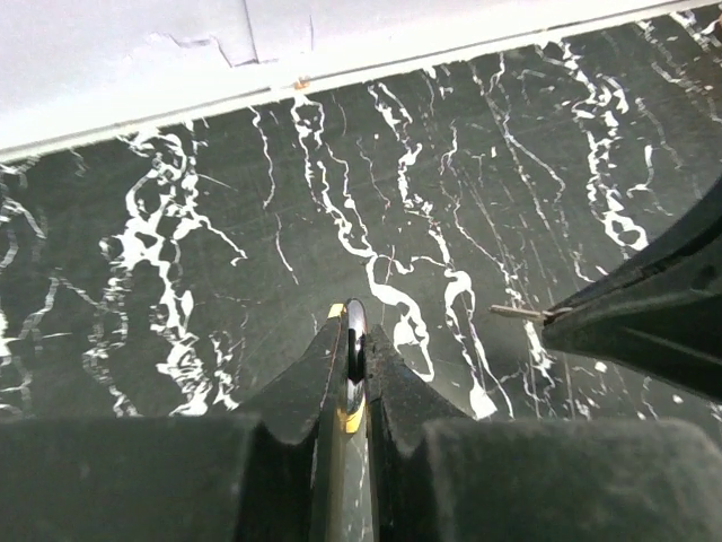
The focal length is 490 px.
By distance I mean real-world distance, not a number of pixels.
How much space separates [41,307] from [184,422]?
1.084 ft

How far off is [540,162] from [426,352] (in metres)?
0.17

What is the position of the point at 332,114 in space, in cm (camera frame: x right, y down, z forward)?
(-2.1, -11.7, 36.7)

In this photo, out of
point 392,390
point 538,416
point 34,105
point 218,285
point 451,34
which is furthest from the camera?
point 451,34

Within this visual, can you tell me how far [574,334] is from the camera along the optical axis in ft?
0.65

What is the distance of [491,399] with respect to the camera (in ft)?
0.96

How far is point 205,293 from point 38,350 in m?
0.10

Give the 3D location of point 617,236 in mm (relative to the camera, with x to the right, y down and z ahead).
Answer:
(178, -24, 335)

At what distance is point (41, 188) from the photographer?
0.34 m

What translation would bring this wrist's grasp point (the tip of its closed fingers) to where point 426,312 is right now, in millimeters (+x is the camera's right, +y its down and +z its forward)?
(44, 7, 162)

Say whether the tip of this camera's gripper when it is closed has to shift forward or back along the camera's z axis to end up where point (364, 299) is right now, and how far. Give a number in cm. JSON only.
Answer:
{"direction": "forward", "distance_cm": 16.4}

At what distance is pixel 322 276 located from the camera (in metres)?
0.32

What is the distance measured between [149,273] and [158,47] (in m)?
0.16

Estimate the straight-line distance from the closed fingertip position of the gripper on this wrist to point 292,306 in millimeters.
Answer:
166

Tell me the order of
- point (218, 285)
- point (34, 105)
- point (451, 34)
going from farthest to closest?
1. point (451, 34)
2. point (34, 105)
3. point (218, 285)

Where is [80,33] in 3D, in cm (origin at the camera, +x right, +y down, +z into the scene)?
(-17.9, -15.2, 31.1)

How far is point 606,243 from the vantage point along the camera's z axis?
0.33 meters

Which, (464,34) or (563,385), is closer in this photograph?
(563,385)

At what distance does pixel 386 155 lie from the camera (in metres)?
0.35

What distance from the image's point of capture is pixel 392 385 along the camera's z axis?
0.09m

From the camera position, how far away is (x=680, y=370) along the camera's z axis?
182 millimetres

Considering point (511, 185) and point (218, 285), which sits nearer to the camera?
point (218, 285)

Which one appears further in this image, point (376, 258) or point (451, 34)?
point (451, 34)

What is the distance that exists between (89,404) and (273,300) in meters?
0.12

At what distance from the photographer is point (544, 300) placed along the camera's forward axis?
1.036 ft

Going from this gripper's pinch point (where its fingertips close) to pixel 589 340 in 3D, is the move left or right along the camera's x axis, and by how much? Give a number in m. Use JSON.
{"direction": "right", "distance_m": 0.095}

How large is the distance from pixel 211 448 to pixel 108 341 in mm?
304
